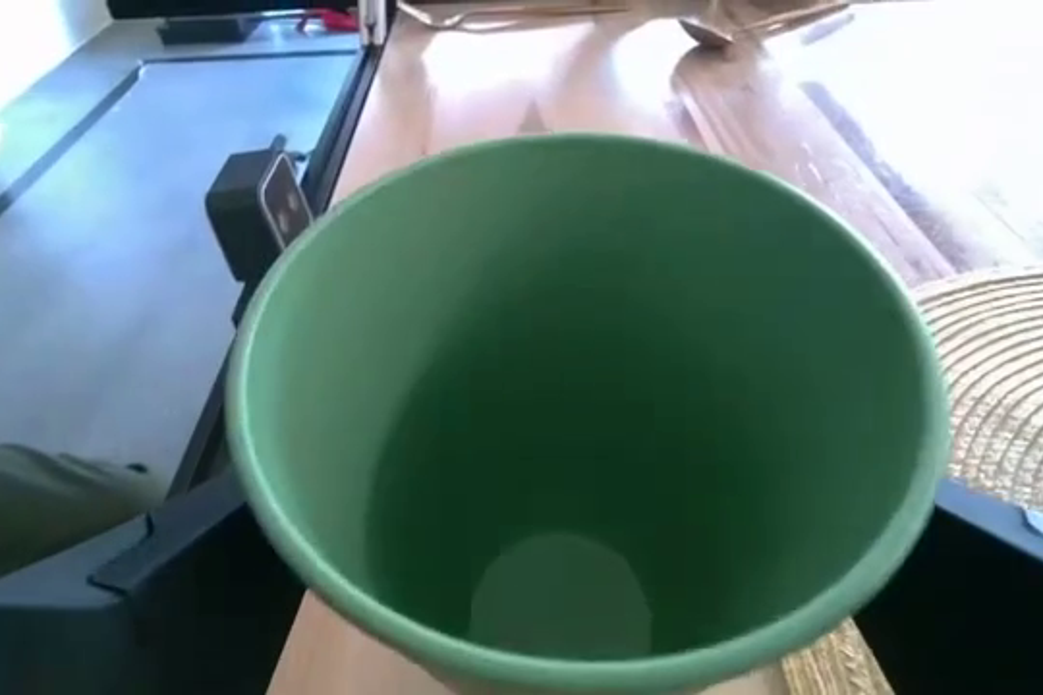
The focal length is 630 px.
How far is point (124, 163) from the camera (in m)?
2.231
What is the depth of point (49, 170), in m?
2.222
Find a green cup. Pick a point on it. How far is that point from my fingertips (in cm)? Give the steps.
Where the fingertips would meet: pixel (574, 455), depth ≈ 10.9 cm
Green cup: pixel (590, 414), depth ≈ 13.8 cm
Ahead = object depth - fingertip depth = 13.8 - 10.9 = 2.9 cm
Right of the fingertips ≈ 0.6 cm
Down from the fingertips ≈ -0.4 cm
Straight-line distance = √(ahead² + right² + down²) = √(2.9² + 0.6² + (-0.4)²) = 3.0 cm
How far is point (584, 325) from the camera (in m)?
0.126
